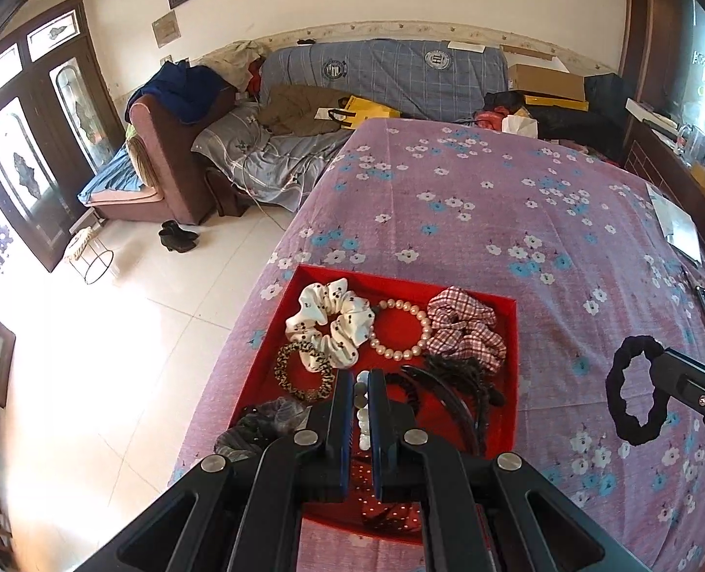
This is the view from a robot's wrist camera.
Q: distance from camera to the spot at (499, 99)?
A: 110.2 cm.
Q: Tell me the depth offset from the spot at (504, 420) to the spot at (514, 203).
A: 20.0 cm.
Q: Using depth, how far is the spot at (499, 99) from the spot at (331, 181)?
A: 120.5 cm.
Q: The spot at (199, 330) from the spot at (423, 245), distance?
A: 122.7 cm.
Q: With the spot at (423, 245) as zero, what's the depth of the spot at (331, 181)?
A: 9.8 cm.
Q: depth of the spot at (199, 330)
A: 126.2 cm.
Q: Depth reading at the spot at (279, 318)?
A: 28.9 cm.
